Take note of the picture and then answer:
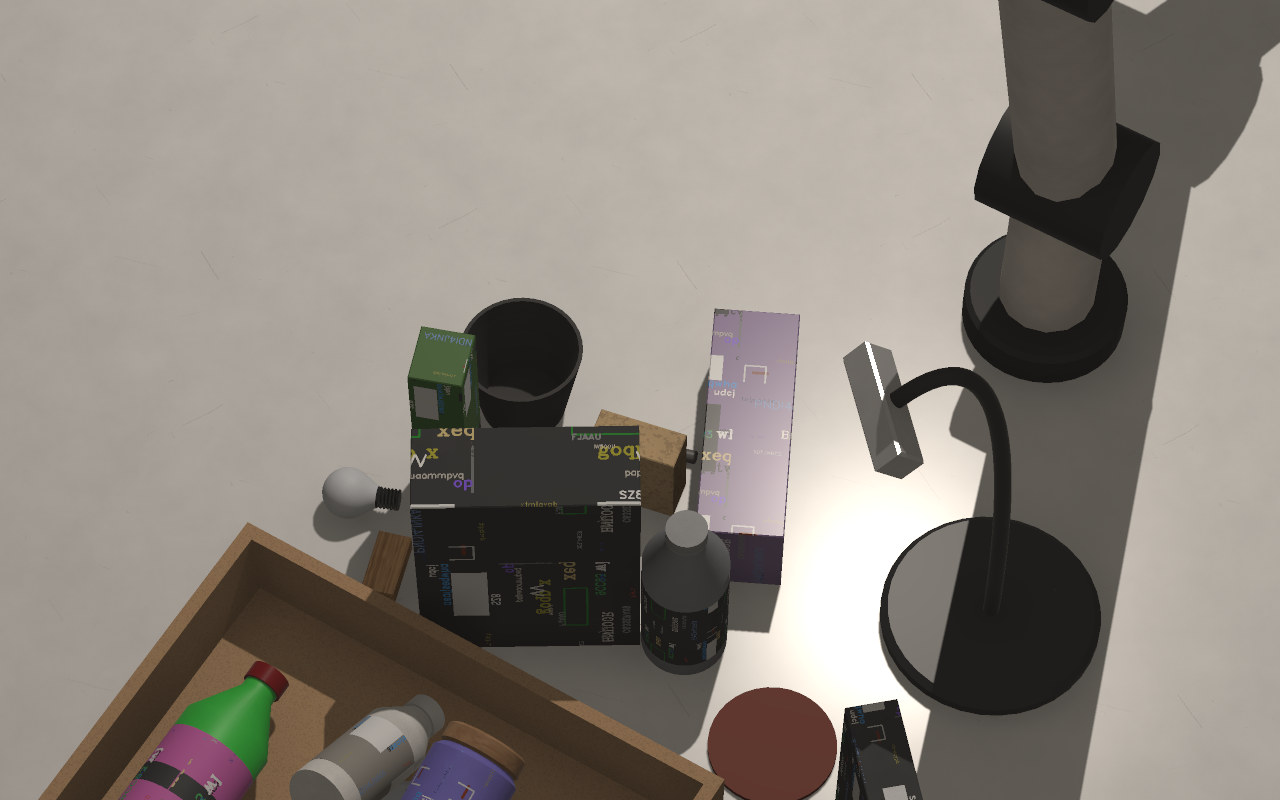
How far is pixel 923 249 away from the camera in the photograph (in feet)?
9.926

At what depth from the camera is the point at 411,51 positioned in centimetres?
312.5

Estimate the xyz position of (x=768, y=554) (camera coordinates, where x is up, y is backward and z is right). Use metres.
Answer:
(-0.113, -2.829, 0.094)

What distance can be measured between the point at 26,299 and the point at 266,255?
0.188 m

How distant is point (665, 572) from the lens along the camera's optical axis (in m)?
2.728

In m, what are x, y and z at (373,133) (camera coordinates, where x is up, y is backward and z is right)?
(0.212, -3.082, -0.212)

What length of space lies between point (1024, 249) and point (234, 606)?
0.638m

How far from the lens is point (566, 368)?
2.928m

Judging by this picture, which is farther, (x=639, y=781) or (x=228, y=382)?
(x=228, y=382)

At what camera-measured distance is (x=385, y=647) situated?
2.819 m

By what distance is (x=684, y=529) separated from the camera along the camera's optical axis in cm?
270.9

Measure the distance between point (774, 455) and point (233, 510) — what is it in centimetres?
40.9

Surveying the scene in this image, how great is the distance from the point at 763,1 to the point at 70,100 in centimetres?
56.4

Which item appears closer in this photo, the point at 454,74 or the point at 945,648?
the point at 945,648

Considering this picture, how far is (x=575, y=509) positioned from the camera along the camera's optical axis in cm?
267.0

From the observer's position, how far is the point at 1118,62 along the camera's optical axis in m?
3.121
